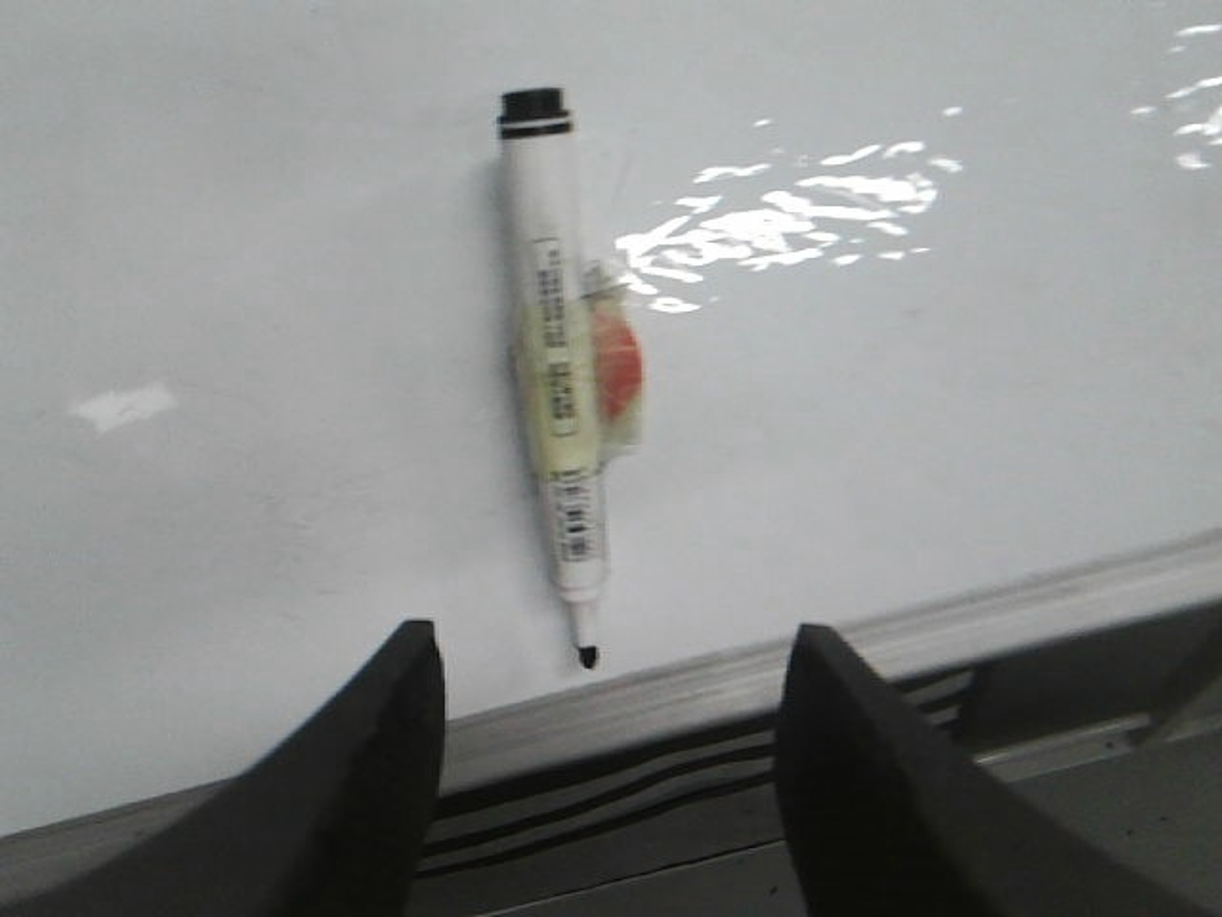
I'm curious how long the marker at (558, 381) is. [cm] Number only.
13.6
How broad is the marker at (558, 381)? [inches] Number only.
0.7
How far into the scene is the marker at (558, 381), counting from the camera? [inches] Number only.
8.0
